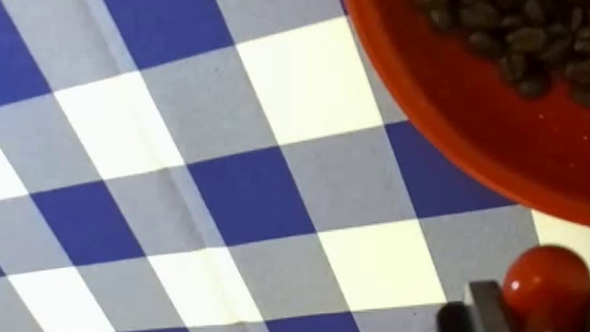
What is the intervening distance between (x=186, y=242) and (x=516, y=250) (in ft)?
0.485

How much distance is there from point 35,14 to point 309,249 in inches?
5.49

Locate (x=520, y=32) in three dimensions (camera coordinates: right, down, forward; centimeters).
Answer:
(6.4, -3.8, 22.3)

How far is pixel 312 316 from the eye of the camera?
13.90 inches

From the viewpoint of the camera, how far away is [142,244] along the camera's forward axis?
368 millimetres

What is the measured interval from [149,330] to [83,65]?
0.142 metres

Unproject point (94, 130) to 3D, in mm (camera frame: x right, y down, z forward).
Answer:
(-82, -14, 342)

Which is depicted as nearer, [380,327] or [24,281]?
[380,327]

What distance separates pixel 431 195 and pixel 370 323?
78mm

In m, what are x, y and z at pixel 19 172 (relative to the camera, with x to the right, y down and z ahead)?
(-0.122, 0.004, 0.371)

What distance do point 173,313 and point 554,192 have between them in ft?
0.739

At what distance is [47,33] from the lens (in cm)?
32.4

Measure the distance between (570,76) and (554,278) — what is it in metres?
0.099

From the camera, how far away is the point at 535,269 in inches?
6.02

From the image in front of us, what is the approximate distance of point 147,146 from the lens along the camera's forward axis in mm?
335

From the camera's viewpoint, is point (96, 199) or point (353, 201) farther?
point (96, 199)

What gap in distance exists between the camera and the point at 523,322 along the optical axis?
15.2cm

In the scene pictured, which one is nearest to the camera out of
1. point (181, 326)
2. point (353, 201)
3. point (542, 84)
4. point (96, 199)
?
point (542, 84)

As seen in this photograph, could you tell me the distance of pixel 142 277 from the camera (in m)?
0.379

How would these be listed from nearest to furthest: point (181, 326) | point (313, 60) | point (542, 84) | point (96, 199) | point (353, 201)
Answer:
point (542, 84) < point (313, 60) < point (353, 201) < point (96, 199) < point (181, 326)

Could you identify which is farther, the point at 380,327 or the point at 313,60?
the point at 380,327

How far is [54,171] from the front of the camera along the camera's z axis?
1.189 ft

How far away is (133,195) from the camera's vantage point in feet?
1.158
